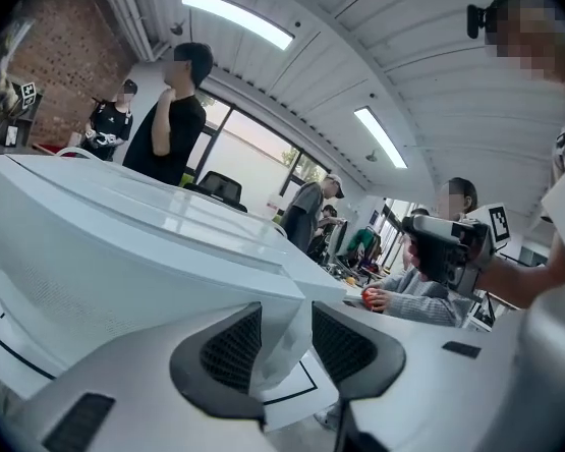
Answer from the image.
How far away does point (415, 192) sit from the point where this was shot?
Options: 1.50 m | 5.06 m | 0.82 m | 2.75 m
2.75 m
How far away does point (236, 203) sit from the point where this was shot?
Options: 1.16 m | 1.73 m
1.16 m
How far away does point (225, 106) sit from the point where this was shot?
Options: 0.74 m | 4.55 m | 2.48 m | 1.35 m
2.48 m
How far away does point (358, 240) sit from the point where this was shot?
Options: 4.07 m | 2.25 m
4.07 m
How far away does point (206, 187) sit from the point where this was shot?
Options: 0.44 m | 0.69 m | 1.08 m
1.08 m
